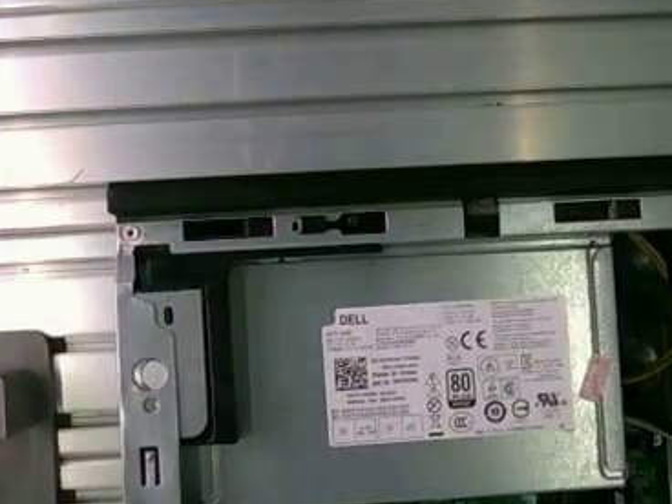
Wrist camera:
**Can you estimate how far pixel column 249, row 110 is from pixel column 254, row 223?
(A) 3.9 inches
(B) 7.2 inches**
(B)

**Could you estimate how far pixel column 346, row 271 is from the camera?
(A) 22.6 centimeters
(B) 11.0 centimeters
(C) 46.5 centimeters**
(A)

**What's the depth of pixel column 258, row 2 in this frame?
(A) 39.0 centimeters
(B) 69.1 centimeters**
(A)

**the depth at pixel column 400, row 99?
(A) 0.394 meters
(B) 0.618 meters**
(A)

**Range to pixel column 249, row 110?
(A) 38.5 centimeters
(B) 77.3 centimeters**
(A)

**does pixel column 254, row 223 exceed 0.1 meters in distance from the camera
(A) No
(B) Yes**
(B)

